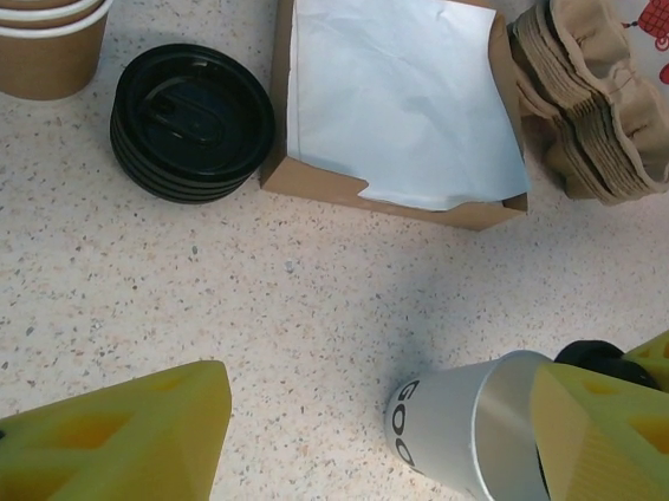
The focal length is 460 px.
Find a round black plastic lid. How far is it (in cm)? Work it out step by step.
Pixel: (193, 114)
Endpoints: (112, 115), (273, 119)
Apparent size = √((273 − 112)² + (119 − 115)²) = 161 px
Physical size ≈ 9.0 cm
Depth = focal length × physical size ÷ apparent size = 460 × 9.0 ÷ 161 = 25.7 cm
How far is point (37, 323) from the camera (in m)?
0.246
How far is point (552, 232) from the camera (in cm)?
46.9
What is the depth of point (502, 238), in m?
0.432
